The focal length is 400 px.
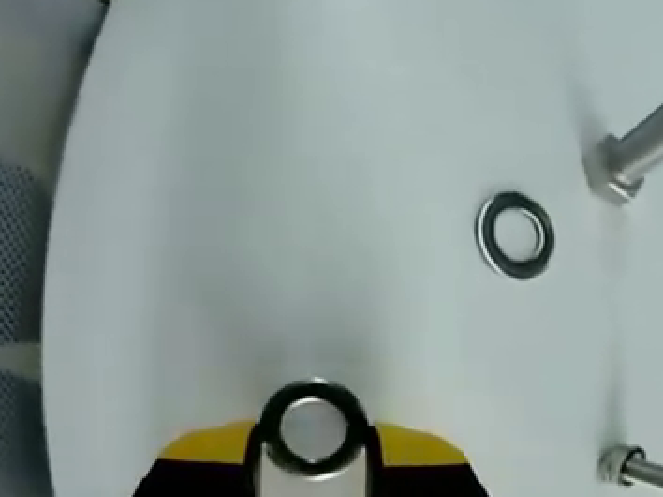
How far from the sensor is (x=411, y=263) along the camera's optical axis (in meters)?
0.141

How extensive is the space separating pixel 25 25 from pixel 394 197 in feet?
0.681

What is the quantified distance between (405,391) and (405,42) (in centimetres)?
15.0

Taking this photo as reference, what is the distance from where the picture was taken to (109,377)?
0.418 ft

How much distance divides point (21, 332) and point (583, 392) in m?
0.243

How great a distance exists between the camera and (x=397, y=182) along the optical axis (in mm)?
148

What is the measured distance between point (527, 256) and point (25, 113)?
0.239 metres

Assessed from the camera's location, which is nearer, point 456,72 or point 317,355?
point 317,355

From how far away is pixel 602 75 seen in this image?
170mm

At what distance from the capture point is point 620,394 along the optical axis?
130mm

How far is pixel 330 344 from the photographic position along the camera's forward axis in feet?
0.438

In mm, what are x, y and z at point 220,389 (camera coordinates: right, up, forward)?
(-38, -49, 129)

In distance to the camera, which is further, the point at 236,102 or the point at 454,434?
the point at 236,102

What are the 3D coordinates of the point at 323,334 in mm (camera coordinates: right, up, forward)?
(-3, -30, 134)

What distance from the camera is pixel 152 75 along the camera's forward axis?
15.9cm

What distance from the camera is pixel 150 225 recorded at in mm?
142
